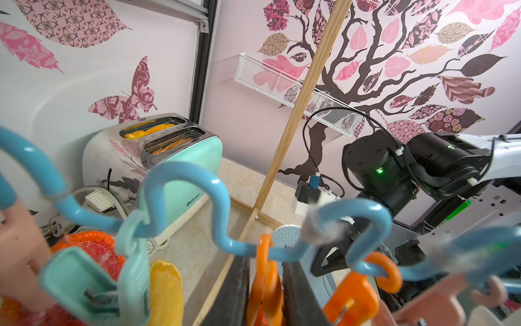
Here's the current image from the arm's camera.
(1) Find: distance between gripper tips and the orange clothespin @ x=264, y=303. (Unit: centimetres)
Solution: Approx. 2.1 centimeters.
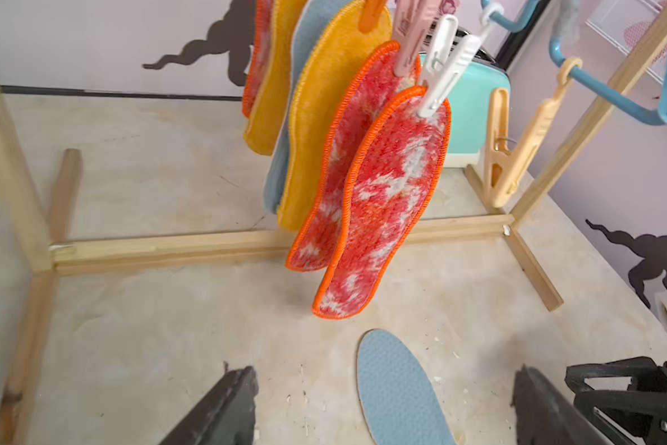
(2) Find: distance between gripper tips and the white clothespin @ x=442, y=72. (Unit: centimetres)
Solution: Approx. 19.0 centimeters.
